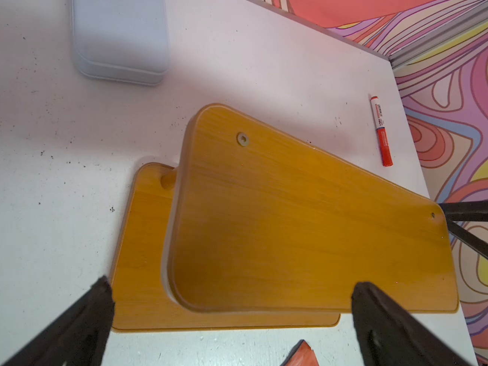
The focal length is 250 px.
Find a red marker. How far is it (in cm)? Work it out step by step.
Pixel: (374, 99)
Edge pixels: (374, 96), (388, 166)
Size in the image = sqrt((388 - 374)^2 + (166 - 96)^2) = 71 px
Real size ≈ 14.5 cm
Distance from the camera = focal length * real size / size in the image = 250 * 14.5 / 71 = 51.1 cm
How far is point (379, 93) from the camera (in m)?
0.586
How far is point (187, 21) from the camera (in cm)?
32.8
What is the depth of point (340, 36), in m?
0.585
